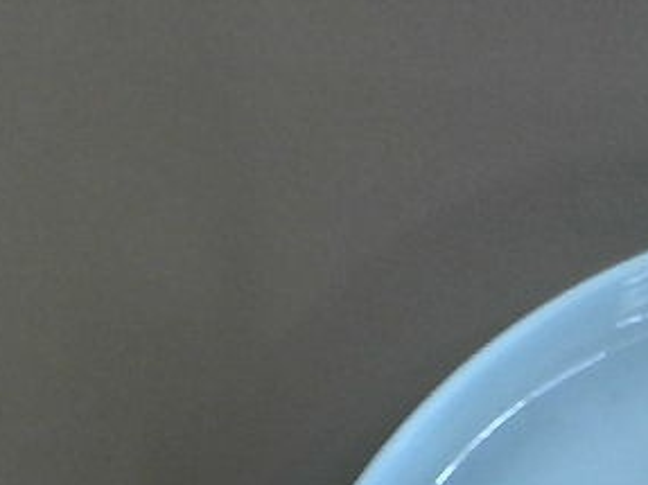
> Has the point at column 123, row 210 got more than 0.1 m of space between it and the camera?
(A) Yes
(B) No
A
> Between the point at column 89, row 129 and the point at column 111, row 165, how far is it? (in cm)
0.7 cm
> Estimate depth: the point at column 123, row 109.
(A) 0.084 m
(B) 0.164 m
B
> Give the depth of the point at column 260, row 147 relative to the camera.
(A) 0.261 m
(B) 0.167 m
B
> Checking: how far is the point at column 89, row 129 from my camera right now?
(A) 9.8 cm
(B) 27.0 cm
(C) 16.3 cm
C
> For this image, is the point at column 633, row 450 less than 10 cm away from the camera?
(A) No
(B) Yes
A
